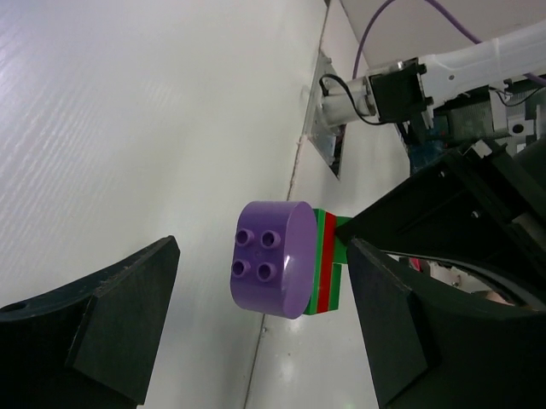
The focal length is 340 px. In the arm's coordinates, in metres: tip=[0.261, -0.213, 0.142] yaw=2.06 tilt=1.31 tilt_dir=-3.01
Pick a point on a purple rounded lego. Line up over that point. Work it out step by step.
Purple rounded lego: pixel (275, 236)
Where the gripper would land: (102, 265)
Gap right in the image ~ 0.014 m
Gap up in the image ~ 0.006 m
Image right, in the arm's axes = (cos(yaw), sin(yaw)) = (cos(2.06), sin(2.06)) = (-0.470, 0.883)
Image up, in the arm's axes = (-sin(yaw), cos(yaw)) = (-0.883, -0.470)
Move = gap right * image right + gap up * image up = 0.014 * (-0.470, 0.883) + 0.006 * (-0.883, -0.470) = (-0.012, 0.010) m
Target = tip + move = (0.261, -0.213) + (-0.012, 0.010) = (0.249, -0.203) m
Distance to move = sqrt((-0.012)**2 + 0.010**2) = 0.016 m
Lined up before the move (within 0.02 m)? 0.016 < 0.02, so yes
